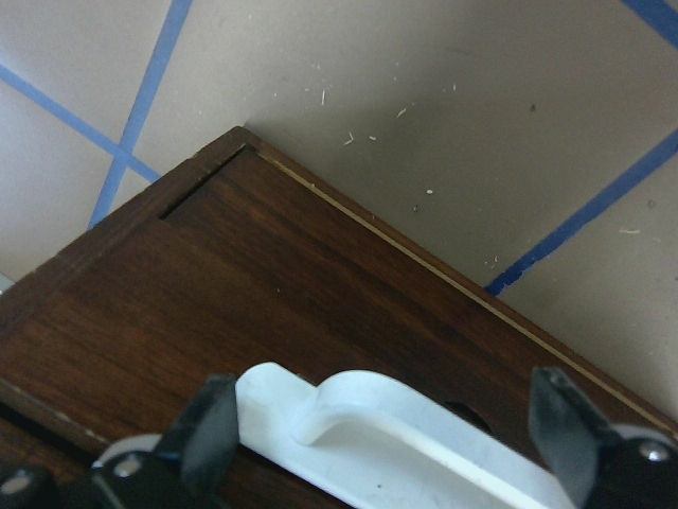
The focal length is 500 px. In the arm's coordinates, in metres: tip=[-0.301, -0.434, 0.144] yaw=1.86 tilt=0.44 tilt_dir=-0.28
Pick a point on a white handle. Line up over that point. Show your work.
White handle: pixel (403, 435)
Going straight down, the gripper lands at: (383, 373)
Offset right in the picture ~ 0.010 m
Offset up in the picture ~ -0.003 m
Picture right, in the arm's axes = (cos(yaw), sin(yaw)) = (cos(1.86), sin(1.86)) = (-0.285, 0.958)
Picture up, in the arm's axes = (-sin(yaw), cos(yaw)) = (-0.958, -0.285)
Move = offset right * picture right + offset up * picture up = 0.010 * (-0.285, 0.958) + (-0.003) * (-0.958, -0.285) = (0.000, 0.010) m
Goal = tip + move = (-0.301, -0.434) + (0.000, 0.010) = (-0.301, -0.424) m
Distance to move = sqrt(0.000**2 + 0.010**2) = 0.010 m
Lined up before moving (within 0.02 m)? 0.010 < 0.02, so yes
